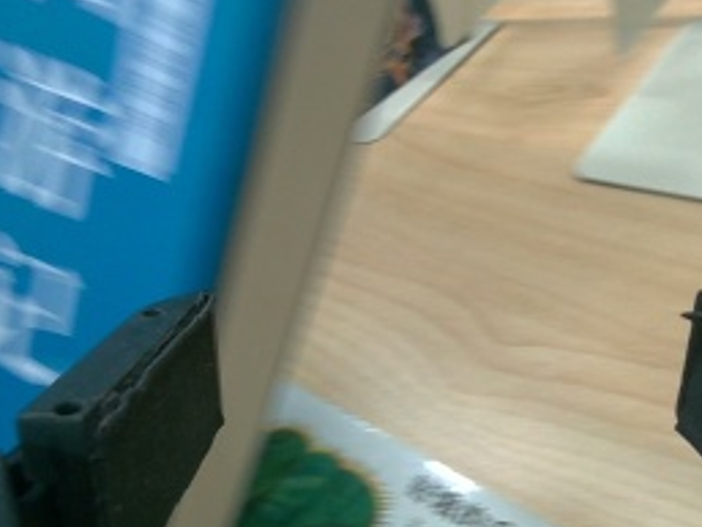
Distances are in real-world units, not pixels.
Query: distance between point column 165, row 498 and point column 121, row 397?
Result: Close to 1.8 cm.
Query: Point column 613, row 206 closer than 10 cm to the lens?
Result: No
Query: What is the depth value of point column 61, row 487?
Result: It's 6.6 cm away.
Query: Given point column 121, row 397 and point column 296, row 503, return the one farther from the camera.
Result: The farther one is point column 296, row 503.
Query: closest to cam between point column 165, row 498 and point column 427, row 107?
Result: Point column 165, row 498 is the nearer one.
